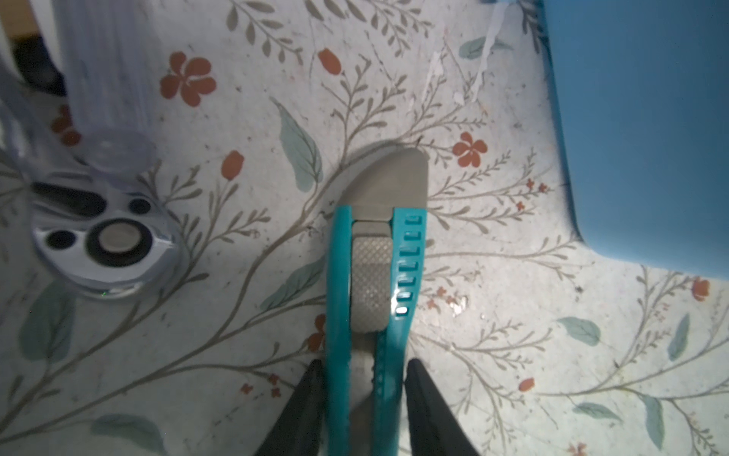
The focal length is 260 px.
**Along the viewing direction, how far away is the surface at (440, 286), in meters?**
0.105

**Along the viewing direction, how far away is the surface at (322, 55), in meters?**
0.093

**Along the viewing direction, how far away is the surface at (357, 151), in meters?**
0.097

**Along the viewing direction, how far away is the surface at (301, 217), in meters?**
0.094

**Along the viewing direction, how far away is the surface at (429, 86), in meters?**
0.100

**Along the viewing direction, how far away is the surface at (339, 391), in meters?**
0.086

